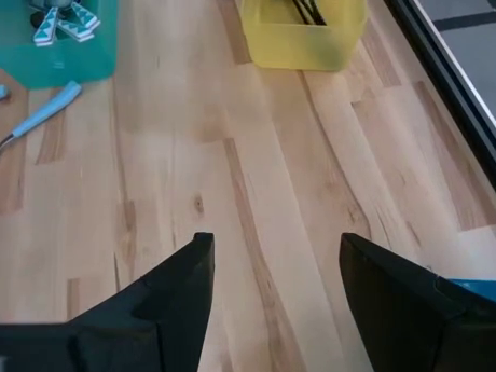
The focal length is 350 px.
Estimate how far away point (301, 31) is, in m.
0.354
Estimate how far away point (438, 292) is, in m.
0.070
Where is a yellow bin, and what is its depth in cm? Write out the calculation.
Location: (291, 44)
Opposite edges: (245, 35), (360, 35)
Size in pixels = 360 - 245 = 115 px
Physical size: about 11.8 cm
Depth = focal length * physical size / size in pixels = 350 * 11.8 / 115 = 35.9 cm
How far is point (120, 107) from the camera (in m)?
0.392
